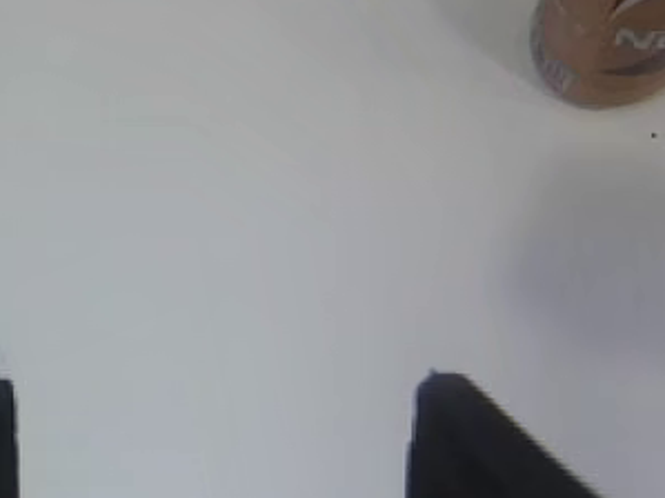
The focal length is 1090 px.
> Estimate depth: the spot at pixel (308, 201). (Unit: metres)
about 0.428 metres
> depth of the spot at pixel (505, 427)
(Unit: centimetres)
about 10.9 centimetres
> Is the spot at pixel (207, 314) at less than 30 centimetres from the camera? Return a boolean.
false
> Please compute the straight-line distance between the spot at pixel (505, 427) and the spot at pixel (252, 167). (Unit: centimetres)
about 33.0 centimetres
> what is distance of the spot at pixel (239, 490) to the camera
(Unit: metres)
about 0.395 metres
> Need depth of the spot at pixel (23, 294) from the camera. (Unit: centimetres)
about 41.7 centimetres
